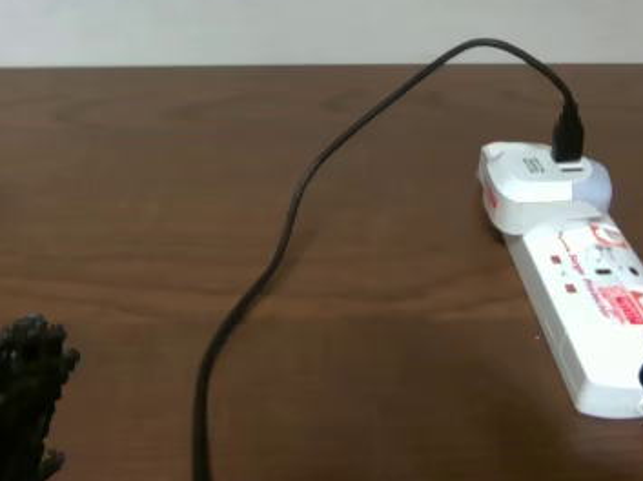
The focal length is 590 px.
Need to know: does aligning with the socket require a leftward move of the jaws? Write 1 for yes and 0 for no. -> 0
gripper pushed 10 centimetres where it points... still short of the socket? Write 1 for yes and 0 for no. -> 1
